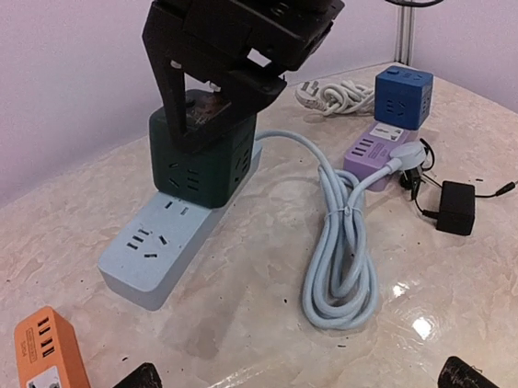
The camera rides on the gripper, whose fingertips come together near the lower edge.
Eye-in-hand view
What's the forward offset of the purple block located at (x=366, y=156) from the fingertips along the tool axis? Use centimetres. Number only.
26.8
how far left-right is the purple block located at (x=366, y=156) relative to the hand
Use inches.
right 3.0
